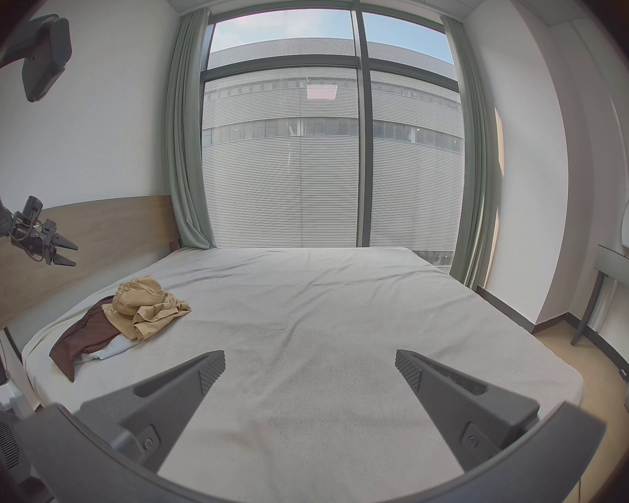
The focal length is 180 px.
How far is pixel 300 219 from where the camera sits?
1560mm

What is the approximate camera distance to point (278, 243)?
159.1cm

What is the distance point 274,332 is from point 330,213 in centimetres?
122.7

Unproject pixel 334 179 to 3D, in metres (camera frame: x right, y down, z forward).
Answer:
(0.173, -0.607, 1.493)

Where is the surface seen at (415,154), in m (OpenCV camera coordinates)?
(0.853, -0.820, 1.344)

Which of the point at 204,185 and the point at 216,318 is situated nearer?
the point at 216,318

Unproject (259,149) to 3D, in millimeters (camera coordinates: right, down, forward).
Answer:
(-452, -858, 1402)

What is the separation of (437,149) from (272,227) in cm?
161.2

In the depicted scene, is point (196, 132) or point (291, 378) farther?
point (196, 132)

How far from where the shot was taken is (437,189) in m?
1.413

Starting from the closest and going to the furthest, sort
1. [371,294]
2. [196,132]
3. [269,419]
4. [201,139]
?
1. [269,419]
2. [371,294]
3. [196,132]
4. [201,139]

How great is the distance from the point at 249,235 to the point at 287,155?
0.749 m

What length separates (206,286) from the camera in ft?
2.505

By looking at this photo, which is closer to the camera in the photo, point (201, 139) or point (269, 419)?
point (269, 419)

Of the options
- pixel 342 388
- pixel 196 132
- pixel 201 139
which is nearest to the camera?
pixel 342 388

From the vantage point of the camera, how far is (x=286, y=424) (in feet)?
0.802

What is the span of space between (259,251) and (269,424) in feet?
3.950

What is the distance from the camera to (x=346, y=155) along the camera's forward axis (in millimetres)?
1444

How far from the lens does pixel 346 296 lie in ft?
2.339

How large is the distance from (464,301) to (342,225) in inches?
44.03

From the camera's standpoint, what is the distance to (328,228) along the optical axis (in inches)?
62.60

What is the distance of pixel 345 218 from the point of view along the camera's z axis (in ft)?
5.178

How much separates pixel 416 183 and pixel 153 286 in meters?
1.831
